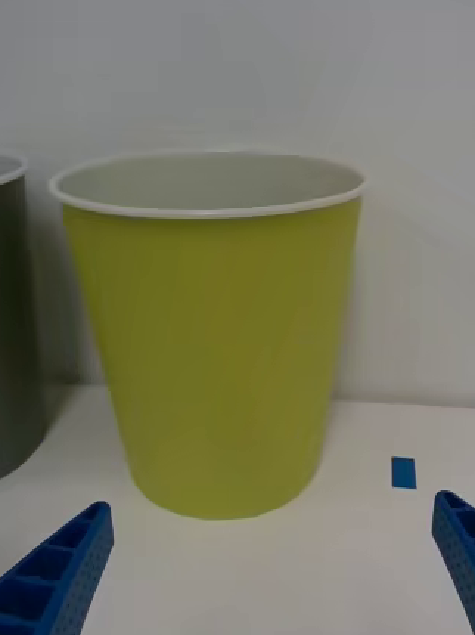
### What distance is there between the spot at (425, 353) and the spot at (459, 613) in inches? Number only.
9.5

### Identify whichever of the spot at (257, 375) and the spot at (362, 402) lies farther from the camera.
spot at (362, 402)

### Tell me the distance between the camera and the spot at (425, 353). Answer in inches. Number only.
20.6

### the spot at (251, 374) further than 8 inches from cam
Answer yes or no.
yes

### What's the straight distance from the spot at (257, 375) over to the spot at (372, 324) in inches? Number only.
7.7

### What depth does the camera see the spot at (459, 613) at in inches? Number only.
13.1

